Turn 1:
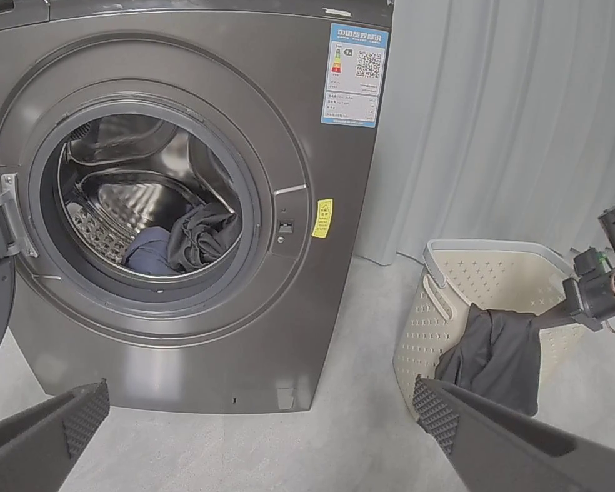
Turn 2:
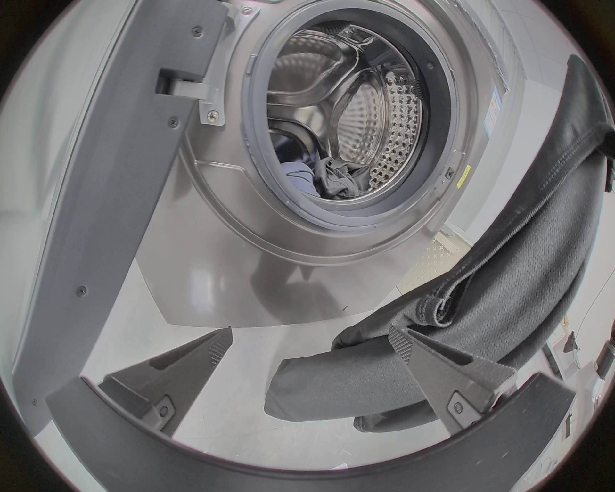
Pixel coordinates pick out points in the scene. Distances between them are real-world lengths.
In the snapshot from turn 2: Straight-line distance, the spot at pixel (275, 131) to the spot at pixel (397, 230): 39.3 cm.
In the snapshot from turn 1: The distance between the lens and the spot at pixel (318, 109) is 35.3 cm.
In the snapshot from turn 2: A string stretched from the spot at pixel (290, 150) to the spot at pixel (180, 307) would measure 47.7 cm.
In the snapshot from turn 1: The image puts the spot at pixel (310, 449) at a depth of 62.4 cm.
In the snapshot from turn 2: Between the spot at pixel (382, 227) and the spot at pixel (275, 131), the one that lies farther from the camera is the spot at pixel (275, 131).
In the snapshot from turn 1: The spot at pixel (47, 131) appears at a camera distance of 30.4 cm.
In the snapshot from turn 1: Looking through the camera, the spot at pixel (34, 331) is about 45.4 cm away.
